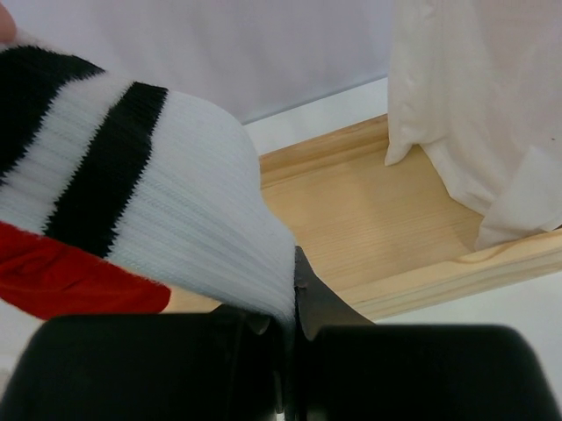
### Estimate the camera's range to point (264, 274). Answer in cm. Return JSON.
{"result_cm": 8.1}

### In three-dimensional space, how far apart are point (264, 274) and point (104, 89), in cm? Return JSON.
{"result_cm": 5.3}

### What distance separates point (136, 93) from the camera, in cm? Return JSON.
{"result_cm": 7.6}

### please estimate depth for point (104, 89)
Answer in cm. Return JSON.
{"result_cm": 7.1}

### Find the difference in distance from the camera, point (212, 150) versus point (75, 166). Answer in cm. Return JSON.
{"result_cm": 2.1}

